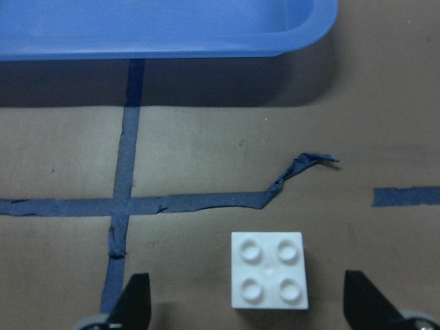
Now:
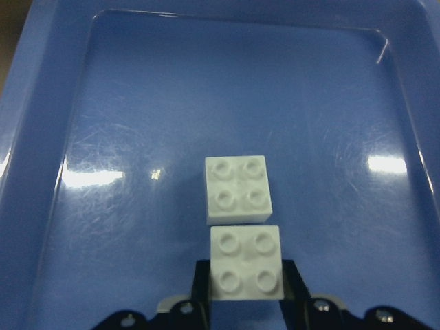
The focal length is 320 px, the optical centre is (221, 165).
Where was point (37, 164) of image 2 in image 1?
out of view
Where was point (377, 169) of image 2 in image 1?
out of view
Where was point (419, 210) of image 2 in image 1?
out of view
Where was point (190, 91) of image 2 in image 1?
out of view
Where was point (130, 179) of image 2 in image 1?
out of view
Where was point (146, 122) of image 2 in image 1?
out of view
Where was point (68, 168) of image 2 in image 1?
out of view
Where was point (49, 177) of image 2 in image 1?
out of view
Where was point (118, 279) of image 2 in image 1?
out of view
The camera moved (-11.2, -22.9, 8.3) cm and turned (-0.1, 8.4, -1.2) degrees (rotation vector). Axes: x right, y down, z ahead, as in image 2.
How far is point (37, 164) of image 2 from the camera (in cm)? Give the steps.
In image 1: out of view, so can't triangulate
Depth: about 16.5 cm
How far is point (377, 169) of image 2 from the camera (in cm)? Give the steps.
In image 1: out of view, so can't triangulate
Depth: about 19.6 cm
